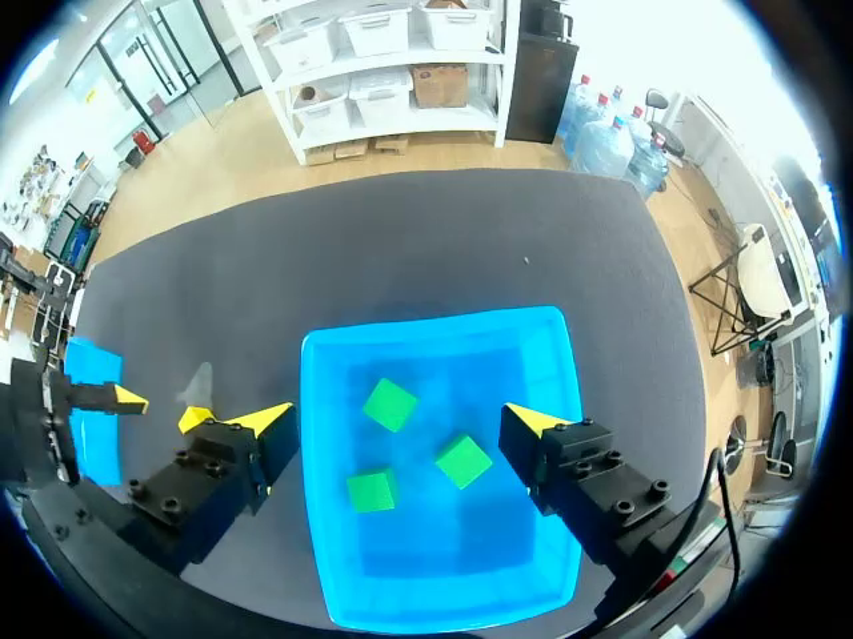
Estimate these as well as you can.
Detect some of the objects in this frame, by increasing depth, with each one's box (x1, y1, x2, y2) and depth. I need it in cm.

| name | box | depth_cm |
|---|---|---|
| green cube | [436, 434, 493, 490] | 16.7 |
| green cube | [347, 469, 397, 513] | 17.1 |
| green cube | [363, 378, 417, 433] | 19.8 |
| large blue water bottle | [570, 116, 634, 178] | 83.2 |
| large blue water bottle | [564, 93, 609, 161] | 89.8 |
| white plastic storage bin | [349, 68, 413, 128] | 101.4 |
| white plastic storage bin | [292, 79, 351, 136] | 101.7 |
| cardboard box | [412, 64, 468, 108] | 106.0 |
| white metal shelf | [299, 96, 497, 149] | 115.8 |
| cardboard box | [375, 134, 409, 154] | 127.2 |
| cardboard box | [335, 138, 369, 160] | 130.1 |

